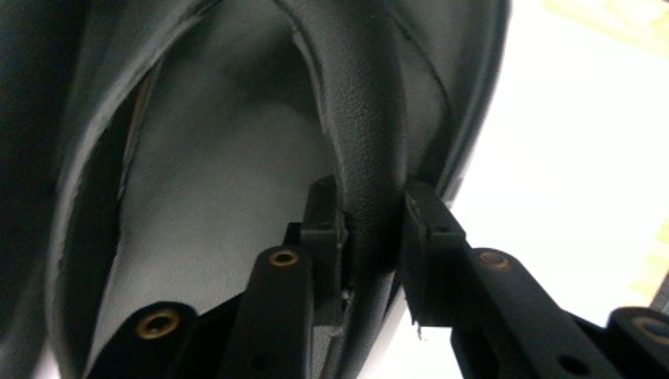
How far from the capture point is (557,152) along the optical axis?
0.302 metres

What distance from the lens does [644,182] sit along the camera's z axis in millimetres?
303

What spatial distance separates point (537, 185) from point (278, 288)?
0.311 m

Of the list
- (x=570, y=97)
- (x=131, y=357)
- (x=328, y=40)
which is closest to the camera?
(x=131, y=357)

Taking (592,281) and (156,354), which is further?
(592,281)

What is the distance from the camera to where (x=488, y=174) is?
305 millimetres

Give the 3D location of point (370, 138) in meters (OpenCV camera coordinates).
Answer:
(0.008, -0.012, 0.080)

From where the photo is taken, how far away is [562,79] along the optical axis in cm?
29.6

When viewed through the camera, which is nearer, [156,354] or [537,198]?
[156,354]

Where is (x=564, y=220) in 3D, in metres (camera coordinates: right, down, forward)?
(0.208, 0.028, 0.307)

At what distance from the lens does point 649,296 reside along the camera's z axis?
1.030 ft

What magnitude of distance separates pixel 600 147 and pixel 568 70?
0.074 metres

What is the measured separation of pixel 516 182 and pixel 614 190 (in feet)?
0.289

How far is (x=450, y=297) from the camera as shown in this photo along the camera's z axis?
75 millimetres

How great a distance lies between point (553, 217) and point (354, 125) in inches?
11.87

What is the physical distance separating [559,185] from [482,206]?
0.071 m

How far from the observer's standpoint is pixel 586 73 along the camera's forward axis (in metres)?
0.295

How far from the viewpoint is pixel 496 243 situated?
0.310 meters

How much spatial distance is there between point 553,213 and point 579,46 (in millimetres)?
147

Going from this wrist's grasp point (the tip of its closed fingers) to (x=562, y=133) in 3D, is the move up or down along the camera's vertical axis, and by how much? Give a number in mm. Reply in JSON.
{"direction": "up", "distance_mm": 56}

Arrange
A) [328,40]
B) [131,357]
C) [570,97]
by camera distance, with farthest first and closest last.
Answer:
[570,97] > [328,40] > [131,357]

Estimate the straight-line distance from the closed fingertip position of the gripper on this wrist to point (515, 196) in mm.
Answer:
247

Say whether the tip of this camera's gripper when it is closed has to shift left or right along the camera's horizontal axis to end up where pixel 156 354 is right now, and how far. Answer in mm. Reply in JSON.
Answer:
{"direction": "left", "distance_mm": 35}

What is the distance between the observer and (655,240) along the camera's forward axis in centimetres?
30.8

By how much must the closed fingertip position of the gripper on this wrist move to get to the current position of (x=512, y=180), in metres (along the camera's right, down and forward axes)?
(0.150, -0.014, 0.193)

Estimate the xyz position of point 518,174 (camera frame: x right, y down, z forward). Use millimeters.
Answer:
(164, -13, 304)

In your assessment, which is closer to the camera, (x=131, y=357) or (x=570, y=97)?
(x=131, y=357)
